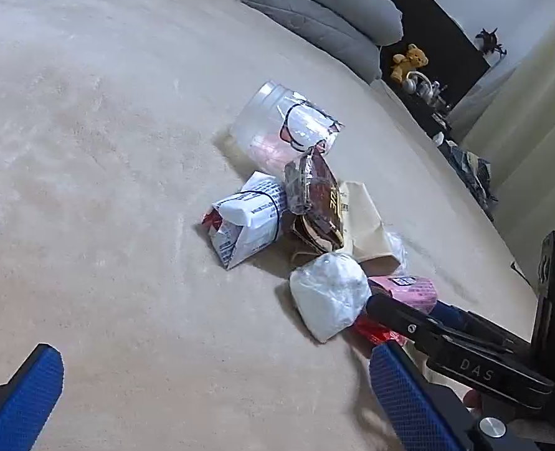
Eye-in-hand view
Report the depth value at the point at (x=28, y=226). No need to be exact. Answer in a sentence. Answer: From the viewpoint of this photo, the point at (x=28, y=226) is 15 centimetres away.
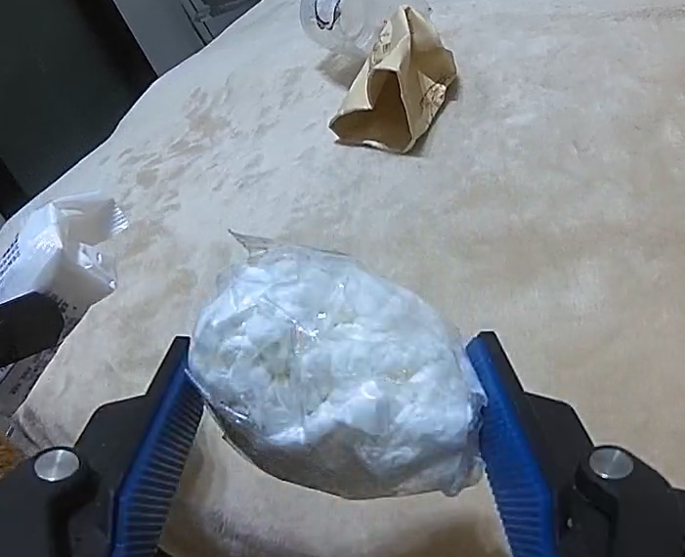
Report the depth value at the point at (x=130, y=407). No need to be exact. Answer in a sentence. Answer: From the viewpoint of this photo, the point at (x=130, y=407) is 10 centimetres away.
